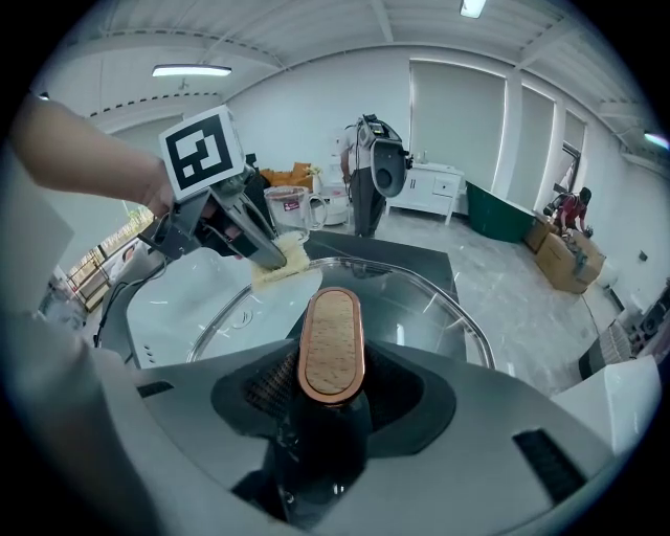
Input: Is it point column 425, row 187 or point column 377, row 280 that's farther from the camera?
Output: point column 425, row 187
Input: Is it point column 333, row 259 or point column 380, row 235 that's farther from the camera?
Output: point column 380, row 235
Input: Is it point column 300, row 270 or point column 468, row 222 that's farther from the camera?
Output: point column 468, row 222
Input: Guess how far point column 421, row 205 is from the lens. A rough figure will do.
Output: 2.0 m
Input: If you measured straight from point column 300, row 270 to point column 425, row 187 with a ruler, what would you get? A rough figure will do.
Output: 2.3 m
